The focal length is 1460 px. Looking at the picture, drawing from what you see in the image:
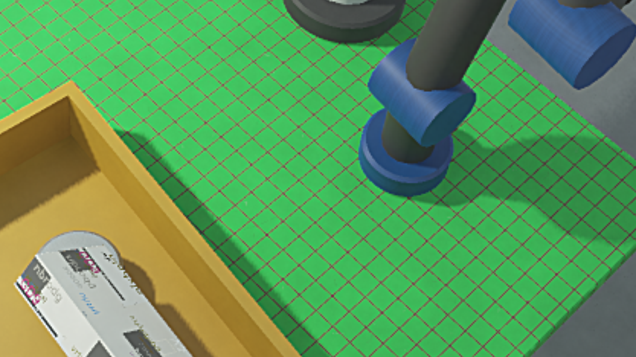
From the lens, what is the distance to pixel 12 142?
1398 mm

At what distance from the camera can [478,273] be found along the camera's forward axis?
1.43 m

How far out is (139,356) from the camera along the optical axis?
1237 millimetres

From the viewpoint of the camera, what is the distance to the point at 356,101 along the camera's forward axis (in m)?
1.52

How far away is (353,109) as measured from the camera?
4.969ft

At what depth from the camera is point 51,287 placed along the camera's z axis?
1248 millimetres

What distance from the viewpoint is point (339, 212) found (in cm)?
145.0
